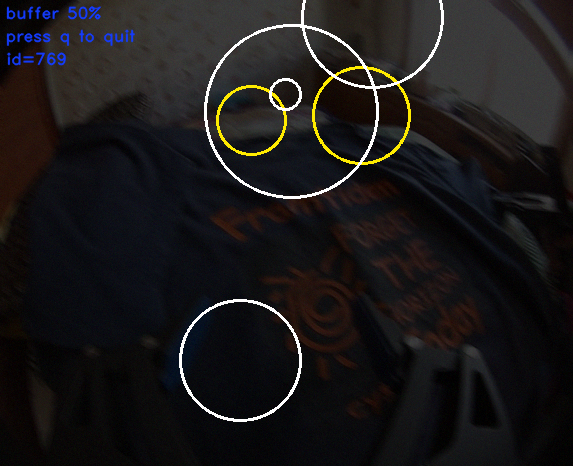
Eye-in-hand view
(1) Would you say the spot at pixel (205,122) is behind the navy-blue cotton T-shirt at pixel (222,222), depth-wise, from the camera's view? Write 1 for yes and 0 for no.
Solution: 1
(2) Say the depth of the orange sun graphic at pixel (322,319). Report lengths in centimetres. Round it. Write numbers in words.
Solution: thirteen centimetres
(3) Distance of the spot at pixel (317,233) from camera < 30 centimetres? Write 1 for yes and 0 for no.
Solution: 1
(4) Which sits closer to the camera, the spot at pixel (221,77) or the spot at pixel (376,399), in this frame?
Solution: the spot at pixel (376,399)
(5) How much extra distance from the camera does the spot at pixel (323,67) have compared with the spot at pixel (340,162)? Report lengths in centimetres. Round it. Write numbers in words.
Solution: one hundred forty-four centimetres
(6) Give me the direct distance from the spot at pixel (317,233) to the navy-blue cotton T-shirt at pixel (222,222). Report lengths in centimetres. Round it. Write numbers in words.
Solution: eight centimetres
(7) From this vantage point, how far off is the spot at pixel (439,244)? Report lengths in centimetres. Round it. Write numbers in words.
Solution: eighteen centimetres
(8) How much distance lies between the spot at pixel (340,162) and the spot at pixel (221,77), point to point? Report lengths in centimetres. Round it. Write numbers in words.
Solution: one hundred eighty-seven centimetres
